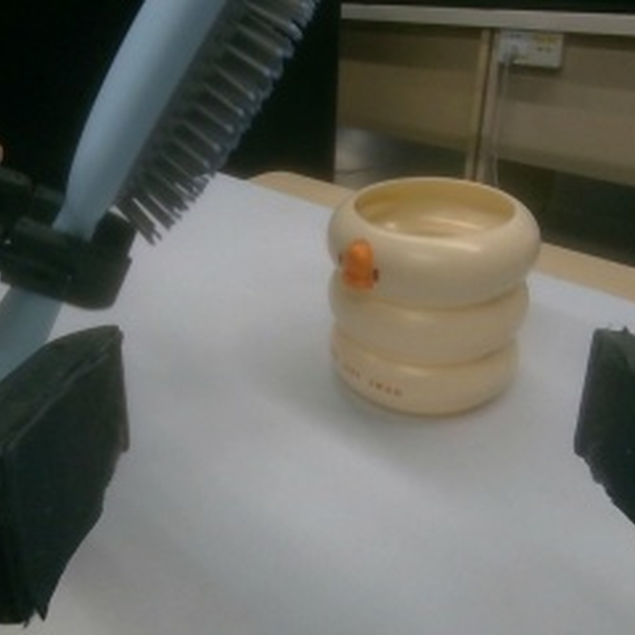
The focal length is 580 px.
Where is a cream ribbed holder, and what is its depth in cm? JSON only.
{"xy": [432, 239], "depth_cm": 25.1}
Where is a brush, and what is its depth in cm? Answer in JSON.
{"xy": [194, 70], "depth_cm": 16.5}
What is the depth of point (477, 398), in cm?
29.4
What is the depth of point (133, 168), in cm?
17.6
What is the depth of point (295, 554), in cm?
23.6
